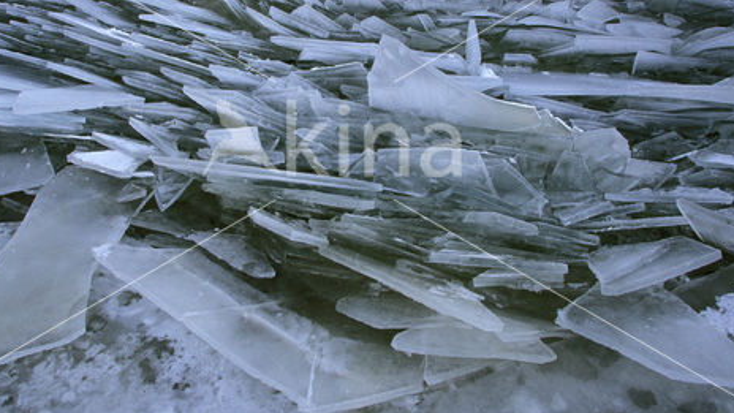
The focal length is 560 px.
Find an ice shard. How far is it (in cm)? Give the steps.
Pixel: (264, 331)
Endpoints: (100, 249), (416, 391)
Apparent size = √((416 - 100)² + (391 - 249)²) = 346 px
True size ≈ 65.0 cm
Depth = focal length × true size / apparent size = 560 × 65.0 / 346 = 105.2 cm
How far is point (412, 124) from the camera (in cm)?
142.2
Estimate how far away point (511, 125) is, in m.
1.37
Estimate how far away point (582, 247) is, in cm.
117.3
